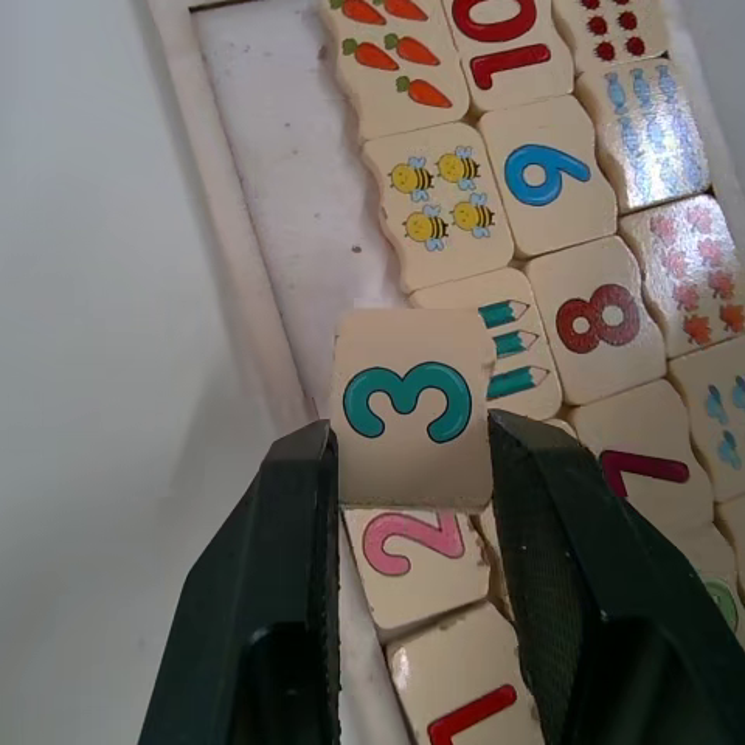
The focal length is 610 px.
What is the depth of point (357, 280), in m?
0.136
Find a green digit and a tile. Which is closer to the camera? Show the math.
Green digit: at (404, 391), depth ≈ 9.9 cm
Tile: at (607, 345), depth ≈ 14.1 cm
Compare the depths: 9.9 < 14.1
Closer: green digit
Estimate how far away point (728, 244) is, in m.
0.148
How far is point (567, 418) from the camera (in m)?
0.140
